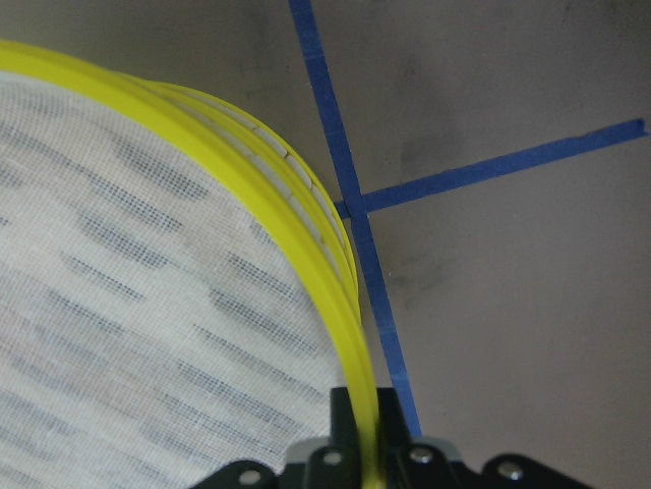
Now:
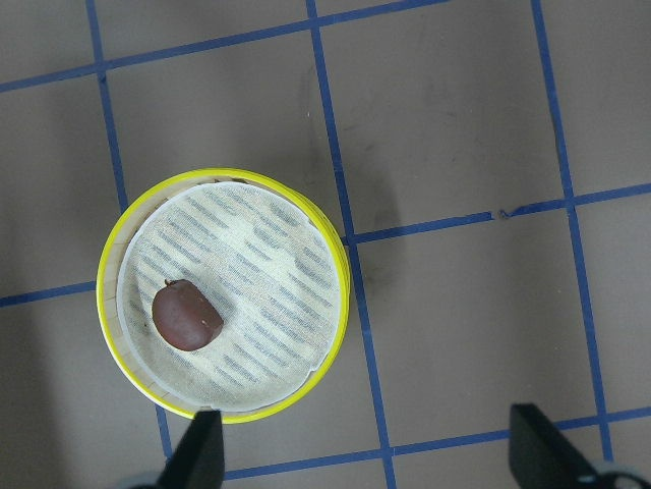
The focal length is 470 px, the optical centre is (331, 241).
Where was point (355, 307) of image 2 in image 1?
[376, 335]
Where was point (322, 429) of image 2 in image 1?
out of view
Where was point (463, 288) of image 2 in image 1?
[582, 278]
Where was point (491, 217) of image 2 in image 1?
[643, 130]
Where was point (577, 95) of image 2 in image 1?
out of view
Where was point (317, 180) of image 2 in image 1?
[270, 84]
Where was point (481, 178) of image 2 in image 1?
[626, 47]
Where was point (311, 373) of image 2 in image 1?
out of view
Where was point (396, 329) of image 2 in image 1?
[454, 364]
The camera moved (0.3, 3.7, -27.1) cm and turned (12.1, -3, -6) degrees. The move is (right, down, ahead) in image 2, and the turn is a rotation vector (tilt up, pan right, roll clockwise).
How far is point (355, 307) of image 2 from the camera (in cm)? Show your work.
Match in image 1: (376, 335)
Lens distortion: small
Corrected for the turn = (376, 335) rotated by (-12.1, 3, 6) degrees = (389, 451)
Disparity in y = 451 − 307 = 144 px
Pixels from centre = 451 − 241 = 210 px
Depth = (focal length × move down − pixels from centre × move ahead) ÷ disparity = (470 × 3.7 − 210 × (-27.1)) ÷ 144 = (1739 − (-5691)) ÷ 144 = 7430 ÷ 144 = 51.6 cm
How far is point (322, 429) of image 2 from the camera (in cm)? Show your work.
Match in image 1: out of view, so can't triangulate
Estimated depth ≈ 52.6 cm
